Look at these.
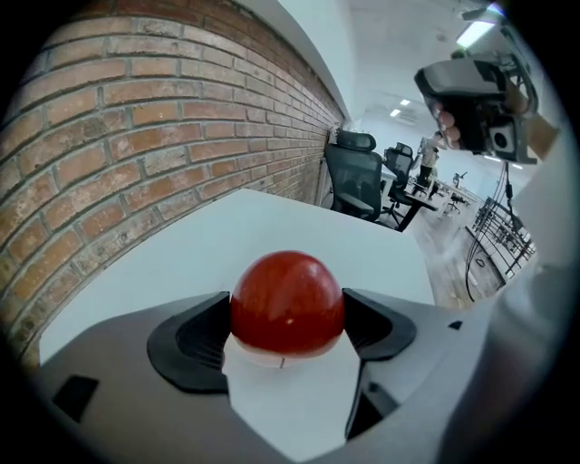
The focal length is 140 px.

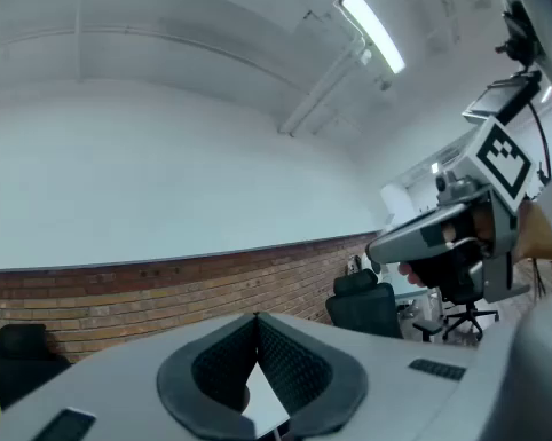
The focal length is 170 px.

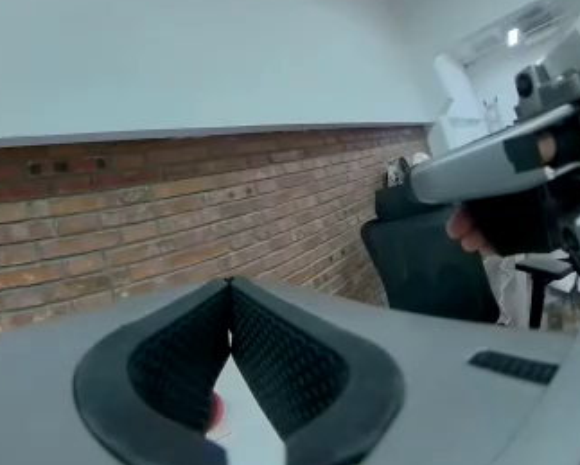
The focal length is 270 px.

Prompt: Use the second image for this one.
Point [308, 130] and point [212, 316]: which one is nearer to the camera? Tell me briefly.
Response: Point [212, 316], it seems.

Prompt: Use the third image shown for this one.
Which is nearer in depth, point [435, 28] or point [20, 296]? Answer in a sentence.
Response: That's point [20, 296].

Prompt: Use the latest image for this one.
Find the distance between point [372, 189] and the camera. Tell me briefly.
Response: Roughly 1.681 metres.

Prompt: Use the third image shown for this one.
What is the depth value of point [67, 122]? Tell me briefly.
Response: Estimated at 0.459 metres.

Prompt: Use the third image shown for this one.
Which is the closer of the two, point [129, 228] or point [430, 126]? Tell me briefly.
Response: point [129, 228]

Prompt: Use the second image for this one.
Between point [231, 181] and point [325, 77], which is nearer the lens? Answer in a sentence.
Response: That's point [231, 181].

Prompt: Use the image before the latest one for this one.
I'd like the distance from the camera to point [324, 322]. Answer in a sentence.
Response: Its depth is about 1.320 metres.

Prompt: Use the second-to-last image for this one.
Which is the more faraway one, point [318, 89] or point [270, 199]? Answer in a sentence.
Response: Point [318, 89] is further.

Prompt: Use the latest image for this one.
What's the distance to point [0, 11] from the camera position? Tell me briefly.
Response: 0.272 metres or so.

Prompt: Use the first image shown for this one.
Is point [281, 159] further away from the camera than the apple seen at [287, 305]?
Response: Yes

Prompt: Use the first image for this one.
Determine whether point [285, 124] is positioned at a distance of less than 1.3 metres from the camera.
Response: Yes

